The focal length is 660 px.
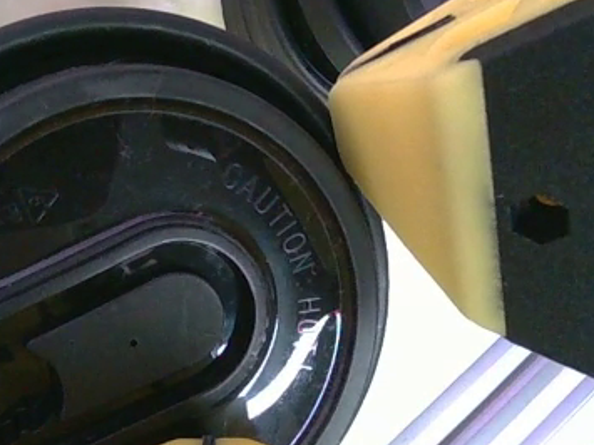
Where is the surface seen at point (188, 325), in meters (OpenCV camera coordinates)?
(-0.015, 0.015, 0.092)

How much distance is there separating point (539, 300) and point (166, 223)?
47 millimetres

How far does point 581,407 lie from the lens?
0.967ft

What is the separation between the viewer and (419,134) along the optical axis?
0.255 ft

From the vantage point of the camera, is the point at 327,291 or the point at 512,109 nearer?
the point at 512,109

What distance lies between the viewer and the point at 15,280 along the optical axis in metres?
0.082

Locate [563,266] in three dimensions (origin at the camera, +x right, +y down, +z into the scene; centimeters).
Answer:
(2.8, 0.5, 7.5)

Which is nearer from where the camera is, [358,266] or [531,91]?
[531,91]

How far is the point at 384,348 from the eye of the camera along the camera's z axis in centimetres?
25.1

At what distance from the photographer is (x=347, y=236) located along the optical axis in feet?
0.337

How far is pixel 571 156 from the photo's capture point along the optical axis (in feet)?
0.221

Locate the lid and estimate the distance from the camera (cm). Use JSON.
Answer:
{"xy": [102, 327], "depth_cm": 8.6}

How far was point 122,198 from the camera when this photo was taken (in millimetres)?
88

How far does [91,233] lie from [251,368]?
3.1 cm

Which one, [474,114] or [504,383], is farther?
[504,383]

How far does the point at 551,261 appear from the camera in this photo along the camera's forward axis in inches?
2.96

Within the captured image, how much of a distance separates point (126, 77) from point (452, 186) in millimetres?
43
